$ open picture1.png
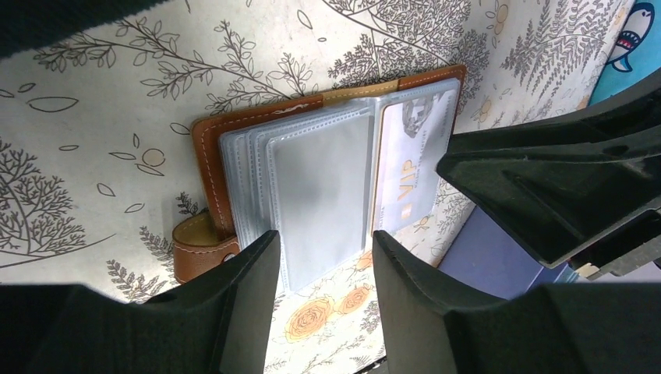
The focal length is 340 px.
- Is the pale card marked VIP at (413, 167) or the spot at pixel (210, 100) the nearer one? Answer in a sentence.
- The spot at pixel (210, 100) is closest.
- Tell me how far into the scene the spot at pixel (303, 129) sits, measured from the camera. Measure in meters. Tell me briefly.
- Approximately 0.136 metres.
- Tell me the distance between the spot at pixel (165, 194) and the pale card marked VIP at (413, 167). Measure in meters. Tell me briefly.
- About 0.132 metres apart.
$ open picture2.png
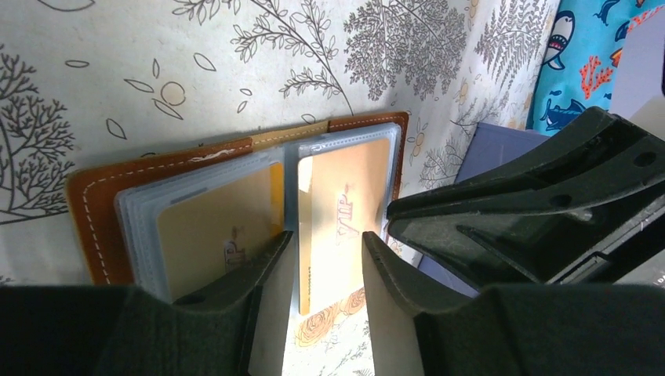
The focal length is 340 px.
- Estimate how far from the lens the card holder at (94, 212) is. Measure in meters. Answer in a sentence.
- It's 0.093 metres away.
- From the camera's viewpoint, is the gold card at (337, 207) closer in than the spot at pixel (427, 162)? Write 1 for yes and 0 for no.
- 1
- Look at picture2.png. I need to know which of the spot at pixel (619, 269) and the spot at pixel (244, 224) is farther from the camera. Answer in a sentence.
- It would be the spot at pixel (619, 269).
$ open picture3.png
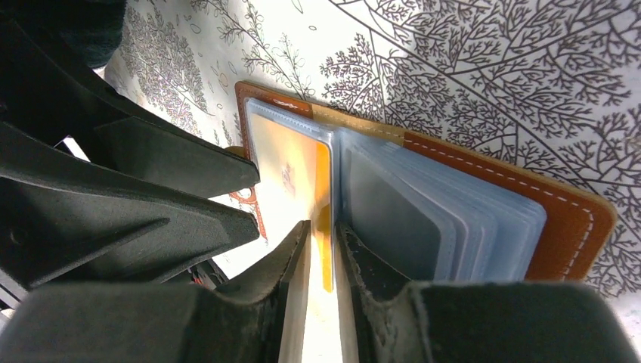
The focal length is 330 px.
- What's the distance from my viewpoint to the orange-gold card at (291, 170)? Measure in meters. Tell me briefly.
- Approximately 0.157 metres.
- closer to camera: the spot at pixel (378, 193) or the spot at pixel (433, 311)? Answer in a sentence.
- The spot at pixel (433, 311) is closest.
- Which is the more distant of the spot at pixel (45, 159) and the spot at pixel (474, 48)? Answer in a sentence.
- It would be the spot at pixel (45, 159).
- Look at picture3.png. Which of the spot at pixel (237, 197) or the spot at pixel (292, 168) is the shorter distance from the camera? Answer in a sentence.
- Pretty sure it's the spot at pixel (292, 168).
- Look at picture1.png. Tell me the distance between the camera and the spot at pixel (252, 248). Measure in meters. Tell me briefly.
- 0.116 metres from the camera.
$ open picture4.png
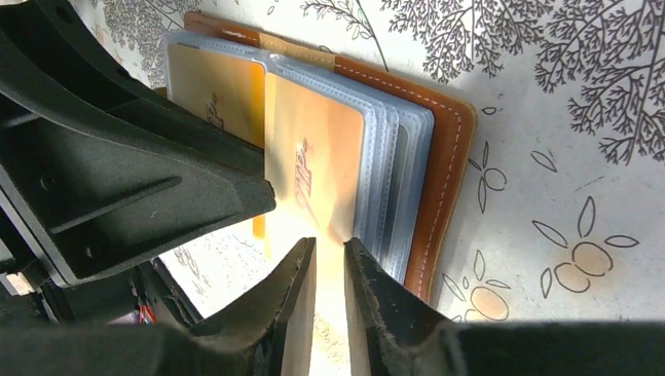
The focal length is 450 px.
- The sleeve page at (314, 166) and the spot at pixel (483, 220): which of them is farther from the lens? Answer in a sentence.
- The sleeve page at (314, 166) is further.
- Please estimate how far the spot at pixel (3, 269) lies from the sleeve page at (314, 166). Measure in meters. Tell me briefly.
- Around 0.117 metres, point to point.
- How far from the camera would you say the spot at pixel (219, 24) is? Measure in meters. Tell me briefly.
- Depth: 0.197 metres.
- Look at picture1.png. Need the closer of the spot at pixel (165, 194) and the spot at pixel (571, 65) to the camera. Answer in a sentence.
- It looks like the spot at pixel (165, 194) is nearer.
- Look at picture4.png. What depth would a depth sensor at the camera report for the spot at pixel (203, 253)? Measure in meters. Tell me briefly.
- Somewhere near 0.292 metres.
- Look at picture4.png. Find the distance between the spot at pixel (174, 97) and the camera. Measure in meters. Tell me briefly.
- Close to 0.222 metres.
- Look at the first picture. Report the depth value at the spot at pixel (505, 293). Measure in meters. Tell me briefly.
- Around 0.272 metres.
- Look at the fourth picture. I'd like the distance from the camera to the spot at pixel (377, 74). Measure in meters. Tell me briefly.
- Close to 0.143 metres.
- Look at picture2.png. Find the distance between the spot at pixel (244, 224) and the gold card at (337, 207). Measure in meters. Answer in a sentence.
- My estimate is 0.049 metres.
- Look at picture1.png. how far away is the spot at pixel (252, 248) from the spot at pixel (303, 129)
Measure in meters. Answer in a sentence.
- The distance is about 0.051 metres.
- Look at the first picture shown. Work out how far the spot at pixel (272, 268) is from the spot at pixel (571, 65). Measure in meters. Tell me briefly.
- Looks like 0.303 metres.
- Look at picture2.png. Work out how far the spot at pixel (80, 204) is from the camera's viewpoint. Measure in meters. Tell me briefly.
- Looks like 0.091 metres.
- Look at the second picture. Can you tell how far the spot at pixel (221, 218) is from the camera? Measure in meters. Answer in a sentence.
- The spot at pixel (221, 218) sits about 0.113 metres away.
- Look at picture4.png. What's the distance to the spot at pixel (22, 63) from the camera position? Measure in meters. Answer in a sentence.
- It's 0.145 metres away.
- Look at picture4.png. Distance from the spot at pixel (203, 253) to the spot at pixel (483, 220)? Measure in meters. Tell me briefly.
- Best guess: 0.209 metres.
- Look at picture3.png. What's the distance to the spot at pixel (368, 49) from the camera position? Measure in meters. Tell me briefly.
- Estimated at 0.105 metres.
